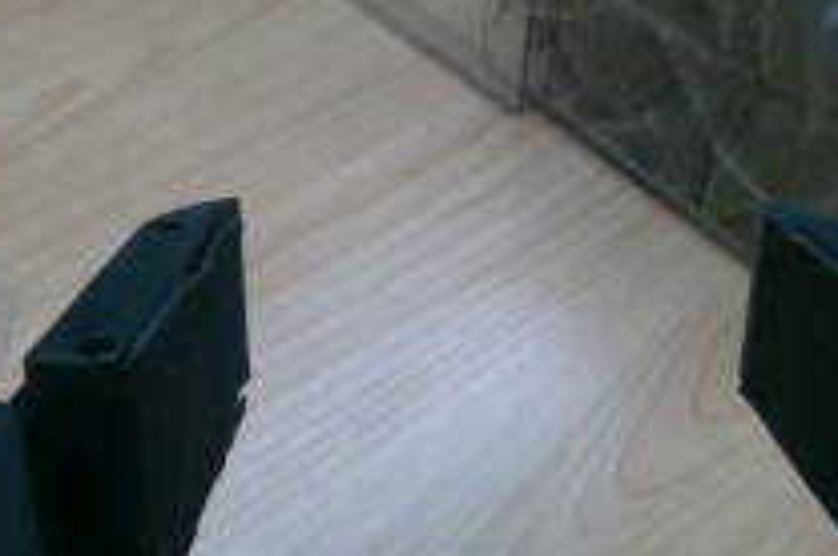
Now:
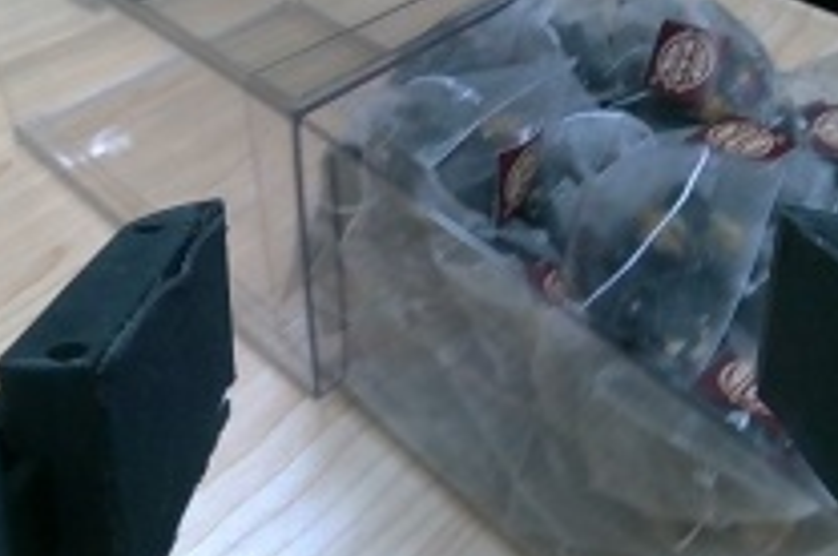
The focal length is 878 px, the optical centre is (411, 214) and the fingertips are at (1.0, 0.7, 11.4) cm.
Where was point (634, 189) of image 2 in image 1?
out of view
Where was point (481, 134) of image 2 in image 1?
out of view
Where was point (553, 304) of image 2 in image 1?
out of view
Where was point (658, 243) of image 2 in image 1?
out of view
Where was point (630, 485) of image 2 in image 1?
out of view
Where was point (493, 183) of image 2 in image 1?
out of view
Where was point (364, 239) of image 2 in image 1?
out of view
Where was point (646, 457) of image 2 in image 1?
out of view
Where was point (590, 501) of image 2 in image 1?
[800, 150]
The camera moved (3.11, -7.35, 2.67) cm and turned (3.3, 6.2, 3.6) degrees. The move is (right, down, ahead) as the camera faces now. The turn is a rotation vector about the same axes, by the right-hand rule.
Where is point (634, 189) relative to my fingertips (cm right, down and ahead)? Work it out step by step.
Match in image 1: out of view, so can't triangulate
Depth by eye ≈ 19.0 cm
Right of the camera = (x − centre x) × depth / focal length = (634 − 411) × 19.0 / 878 = 4.8 cm
Down from the camera = (y − centre y) × depth / focal length = (189 − 214) × 19.0 / 878 = -0.5 cm
From the fingertips = (right, down, depth) − fingertips = (4.8, -0.5, 19.0) − (1.0, 0.7, 11.4) = (3.8, -1.2, 7.6) cm
Between the fingers? no
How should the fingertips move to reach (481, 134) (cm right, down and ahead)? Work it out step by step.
Match in image 1: out of view, so can't triangulate
Depth by eye ≈ 19.9 cm
Right of the camera = (x − centre x) × depth / focal length = (481 − 411) × 19.9 / 878 = 1.6 cm
Down from the camera = (y − centre y) × depth / focal length = (134 − 214) × 19.9 / 878 = -1.8 cm
From the fingertips = (right, down, depth) − fingertips = (1.6, -1.8, 19.9) − (1.0, 0.7, 11.4) = (0.6, -2.5, 8.5) cm
Between the fingers? no
